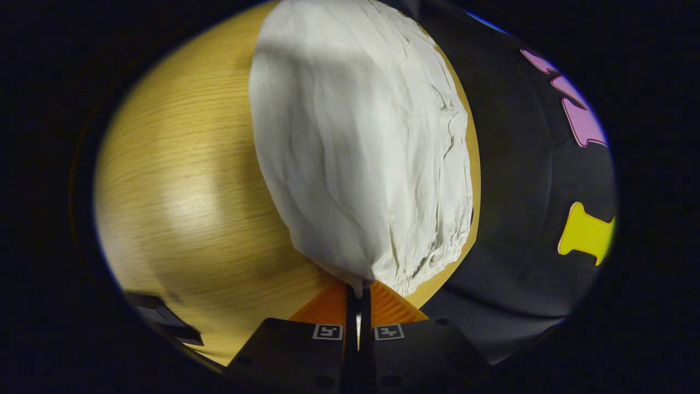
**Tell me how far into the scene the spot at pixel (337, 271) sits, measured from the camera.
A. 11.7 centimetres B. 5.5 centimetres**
A. 11.7 centimetres

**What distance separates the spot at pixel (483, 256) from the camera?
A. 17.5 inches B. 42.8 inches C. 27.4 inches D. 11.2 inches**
A. 17.5 inches

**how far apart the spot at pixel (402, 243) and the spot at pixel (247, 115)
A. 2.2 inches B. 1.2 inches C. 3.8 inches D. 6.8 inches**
D. 6.8 inches

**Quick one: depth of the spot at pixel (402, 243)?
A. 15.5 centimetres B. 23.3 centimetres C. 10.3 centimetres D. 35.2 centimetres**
A. 15.5 centimetres

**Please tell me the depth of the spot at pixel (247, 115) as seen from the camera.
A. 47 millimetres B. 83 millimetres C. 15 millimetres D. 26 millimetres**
B. 83 millimetres

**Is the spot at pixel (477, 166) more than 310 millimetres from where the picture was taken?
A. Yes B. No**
A. Yes

